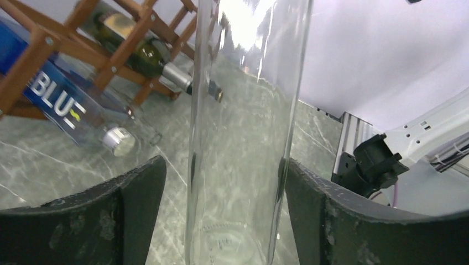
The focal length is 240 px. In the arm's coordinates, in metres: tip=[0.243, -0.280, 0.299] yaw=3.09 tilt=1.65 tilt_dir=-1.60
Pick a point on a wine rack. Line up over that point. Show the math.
Wine rack: at (56, 38)
Spot straight below the gripper: (224, 161)
Error right in the image ≈ -0.203 m
Error up in the image ≈ 0.188 m
Image right, in the arm's axes = (cos(yaw), sin(yaw)) = (cos(3.09), sin(3.09)) = (-0.999, 0.052)
Image up, in the arm's axes = (-sin(yaw), cos(yaw)) = (-0.052, -0.999)
Move = error right × image right + error up × image up = -0.203 × (-0.999, 0.052) + 0.188 × (-0.052, -0.999) = (0.193, -0.198) m
New position = tip + move = (0.243, -0.280) + (0.193, -0.198) = (0.436, -0.478) m
Distance to move = √(0.193² + (-0.198)²) = 0.277 m
Lined up before moving (within 0.02 m)? 0.277 ≥ 0.02, so no
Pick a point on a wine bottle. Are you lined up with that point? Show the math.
Wine bottle: at (108, 26)
Spot straight below the gripper: (224, 161)
Error right in the image ≈ -0.203 m
Error up in the image ≈ 0.337 m
Image right, in the arm's axes = (cos(yaw), sin(yaw)) = (cos(3.09), sin(3.09)) = (-0.999, 0.052)
Image up, in the arm's axes = (-sin(yaw), cos(yaw)) = (-0.052, -0.999)
Move = error right × image right + error up × image up = -0.203 × (-0.999, 0.052) + 0.337 × (-0.052, -0.999) = (0.185, -0.347) m
New position = tip + move = (0.243, -0.280) + (0.185, -0.347) = (0.428, -0.627) m
Distance to move = √(0.185² + (-0.347)²) = 0.393 m
Lined up (within 0.02 m)? 0.393 ≥ 0.02, so no
